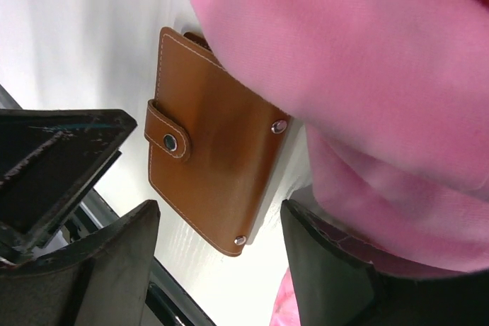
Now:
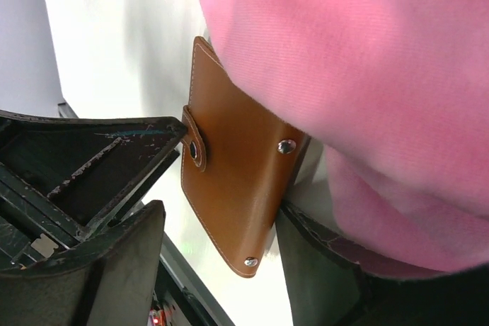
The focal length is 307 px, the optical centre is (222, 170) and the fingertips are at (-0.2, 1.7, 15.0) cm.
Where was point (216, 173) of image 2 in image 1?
[196, 162]
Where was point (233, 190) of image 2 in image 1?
[216, 177]
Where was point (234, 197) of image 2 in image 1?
[217, 184]
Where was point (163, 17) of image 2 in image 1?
[135, 12]
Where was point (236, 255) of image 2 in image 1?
[221, 236]
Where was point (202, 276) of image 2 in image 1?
[167, 263]
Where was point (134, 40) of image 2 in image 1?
[95, 34]
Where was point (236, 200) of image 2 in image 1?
[220, 186]
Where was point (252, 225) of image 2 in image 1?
[239, 207]
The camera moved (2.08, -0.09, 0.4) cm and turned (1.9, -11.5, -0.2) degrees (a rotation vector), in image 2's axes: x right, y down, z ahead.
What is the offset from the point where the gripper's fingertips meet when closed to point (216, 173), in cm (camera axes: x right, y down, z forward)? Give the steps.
Match in image 1: (196, 162)
Lens distortion: small
Corrected for the turn = (196, 162) rotated by (-1.9, 11.5, 0.2) degrees = (258, 172)
Parallax in x = 258 - 216 = 42 px
Pixels from centre = 258 - 222 = 36 px
Depth = (focal length * move right - pixels from centre * move ahead) / parallax = (307 * 2.08 - 36 * 0.4) / 42 = (638.56 - 14.4) / 42 = 624.16 / 42 = 14.9 cm
Right of the camera = (x - centre x) * depth / focal length = (216 - 222) * 14.9 / 307 = -0.3 cm
Down from the camera = (y - centre y) * depth / focal length = (173 - 170) * 14.9 / 307 = 0.1 cm
Offset = (right, down, depth) - fingertips = (-0.3, 0.1, 14.9) - (-0.2, 1.7, 15.0) = (-0.1, -1.6, -0.1) cm
Between the fingers? maybe
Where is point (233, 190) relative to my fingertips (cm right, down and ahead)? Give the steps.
Match in image 1: (216, 177)
Lens distortion: small
Corrected for the turn = (216, 177) rotated by (-1.9, 11.5, 0.2) degrees = (278, 188)
Parallax in x = 278 - 233 = 45 px
Pixels from centre = 278 - 222 = 56 px
Depth = (focal length * move right - pixels from centre * move ahead) / parallax = (307 * 2.08 - 56 * 0.4) / 45 = (638.56 - 22.4) / 45 = 616.16 / 45 = 13.7 cm
Right of the camera = (x - centre x) * depth / focal length = (233 - 222) * 13.7 / 307 = 0.5 cm
Down from the camera = (y - centre y) * depth / focal length = (190 - 170) * 13.7 / 307 = 0.9 cm
Offset = (right, down, depth) - fingertips = (0.5, 0.9, 13.7) - (-0.2, 1.7, 15.0) = (0.7, -0.8, -1.3) cm
Between the fingers? maybe
